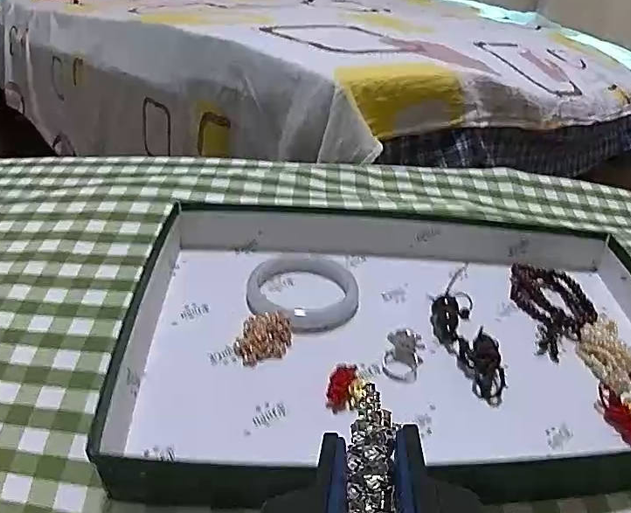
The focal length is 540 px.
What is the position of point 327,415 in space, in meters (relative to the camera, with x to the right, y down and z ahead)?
(0.005, 0.077, 0.254)

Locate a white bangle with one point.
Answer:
(301,293)

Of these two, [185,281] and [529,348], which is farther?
[185,281]

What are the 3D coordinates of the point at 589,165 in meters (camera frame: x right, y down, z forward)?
(0.674, -0.242, 1.204)

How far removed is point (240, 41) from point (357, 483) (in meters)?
0.675

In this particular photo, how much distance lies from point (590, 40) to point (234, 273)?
68.34 inches

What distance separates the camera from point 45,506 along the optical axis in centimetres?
19.5

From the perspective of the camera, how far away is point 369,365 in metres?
0.285

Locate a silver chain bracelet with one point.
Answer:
[370, 474]

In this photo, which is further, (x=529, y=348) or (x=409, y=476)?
(x=529, y=348)

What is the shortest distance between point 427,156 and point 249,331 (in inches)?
19.24

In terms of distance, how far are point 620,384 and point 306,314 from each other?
0.636 ft

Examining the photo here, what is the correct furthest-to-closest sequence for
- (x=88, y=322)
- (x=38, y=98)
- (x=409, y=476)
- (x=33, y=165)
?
1. (x=38, y=98)
2. (x=33, y=165)
3. (x=88, y=322)
4. (x=409, y=476)

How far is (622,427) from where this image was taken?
24.7cm

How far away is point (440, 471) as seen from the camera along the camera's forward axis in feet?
0.629

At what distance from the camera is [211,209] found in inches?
14.24

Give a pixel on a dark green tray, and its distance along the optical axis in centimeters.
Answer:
(156, 290), 30.5 centimeters

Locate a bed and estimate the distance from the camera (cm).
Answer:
[295,63], 61.7 cm

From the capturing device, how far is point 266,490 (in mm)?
198

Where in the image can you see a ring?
(402,356)

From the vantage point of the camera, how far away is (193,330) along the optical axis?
11.75 inches

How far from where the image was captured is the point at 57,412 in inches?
9.48
